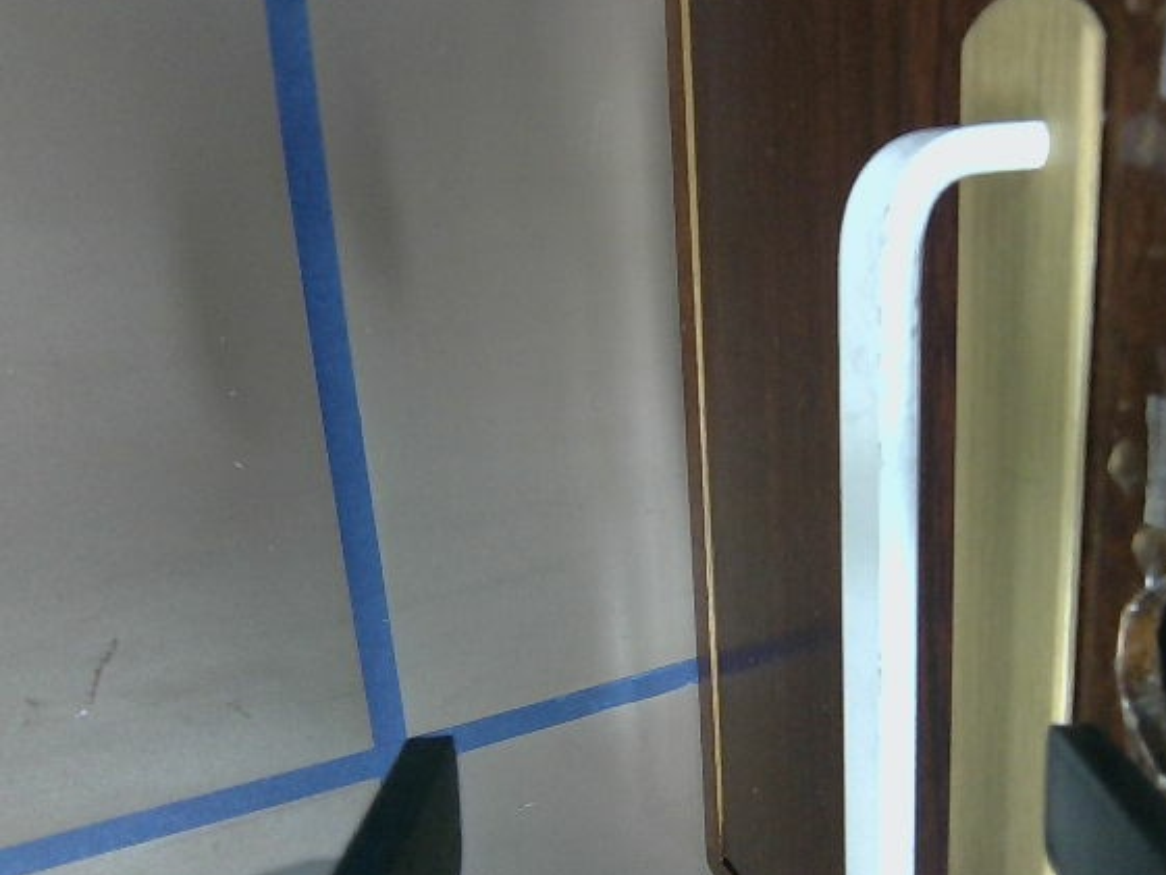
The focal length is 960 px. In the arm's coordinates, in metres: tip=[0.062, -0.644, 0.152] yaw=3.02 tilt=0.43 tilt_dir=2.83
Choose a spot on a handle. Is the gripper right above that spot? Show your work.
Handle: at (903, 179)
Spot straight below the gripper: (506, 509)
Error right in the picture: about 0.024 m
Error up in the picture: about 0.092 m
Picture right, in the arm's axes = (cos(yaw), sin(yaw)) = (cos(3.02), sin(3.02)) = (-0.993, 0.121)
Picture up, in the arm's axes = (-sin(yaw), cos(yaw)) = (-0.121, -0.993)
Move = error right * picture right + error up * picture up = 0.024 * (-0.993, 0.121) + 0.092 * (-0.121, -0.993) = (-0.035, -0.088) m
Goal = tip + move = (0.062, -0.644) + (-0.035, -0.088) = (0.027, -0.732) m
Distance to move = sqrt((-0.035)^2 + (-0.088)^2) = 0.095 m
Lined up (within 0.02 m)? 0.095 >= 0.02, so no
